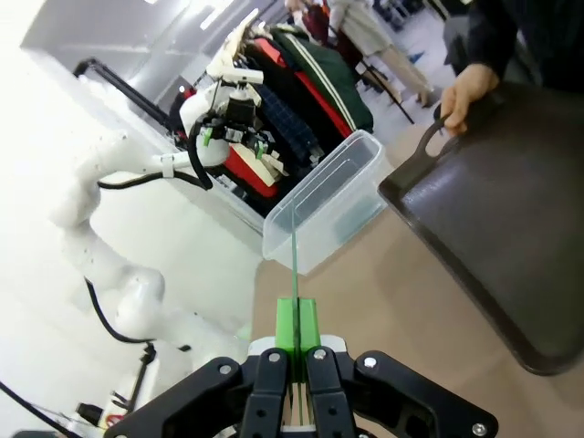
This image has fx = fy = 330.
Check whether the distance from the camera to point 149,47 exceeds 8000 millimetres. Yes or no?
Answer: no
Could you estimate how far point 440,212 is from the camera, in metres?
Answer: Approximately 0.413 metres.
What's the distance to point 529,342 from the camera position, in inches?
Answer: Looks like 8.6 inches.
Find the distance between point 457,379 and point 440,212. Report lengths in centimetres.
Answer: Around 21.7 centimetres.
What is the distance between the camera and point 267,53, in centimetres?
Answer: 154.4 centimetres from the camera.
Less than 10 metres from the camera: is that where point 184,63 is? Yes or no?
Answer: yes
